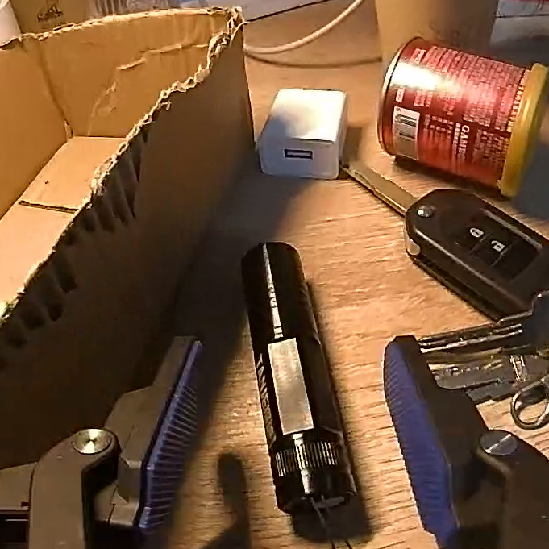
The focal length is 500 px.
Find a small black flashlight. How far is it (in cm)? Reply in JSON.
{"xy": [297, 397], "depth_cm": 12.7}
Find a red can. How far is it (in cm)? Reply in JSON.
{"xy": [463, 113], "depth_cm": 17.8}
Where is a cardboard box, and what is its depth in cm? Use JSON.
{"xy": [51, 197], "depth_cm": 21.7}
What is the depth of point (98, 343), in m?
0.119
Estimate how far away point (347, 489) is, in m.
0.112
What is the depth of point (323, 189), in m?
0.216
